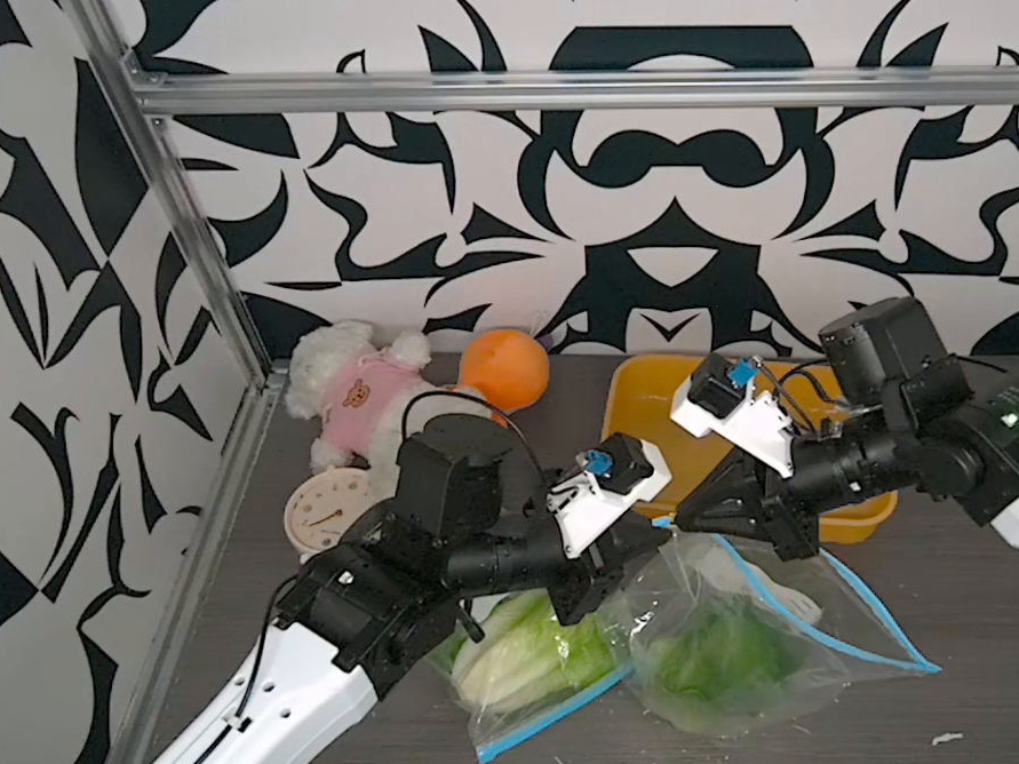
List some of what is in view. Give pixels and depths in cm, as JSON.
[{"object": "orange plush toy", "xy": [508, 367], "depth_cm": 112.2}]
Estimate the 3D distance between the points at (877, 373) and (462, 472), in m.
0.27
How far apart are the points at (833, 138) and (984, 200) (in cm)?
22.3
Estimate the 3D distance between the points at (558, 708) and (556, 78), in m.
0.67
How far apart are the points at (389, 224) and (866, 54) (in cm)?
60.3
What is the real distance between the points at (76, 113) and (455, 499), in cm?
68.9
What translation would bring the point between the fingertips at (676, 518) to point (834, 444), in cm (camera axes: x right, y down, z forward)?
10.2, -5.6, -7.9
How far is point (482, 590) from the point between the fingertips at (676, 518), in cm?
16.3
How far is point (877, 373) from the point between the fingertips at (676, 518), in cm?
19.4
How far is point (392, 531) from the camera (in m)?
0.54
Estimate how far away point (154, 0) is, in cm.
89.1
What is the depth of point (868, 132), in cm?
101.4
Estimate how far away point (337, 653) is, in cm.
47.9
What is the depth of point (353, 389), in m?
1.08
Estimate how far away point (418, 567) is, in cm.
54.0
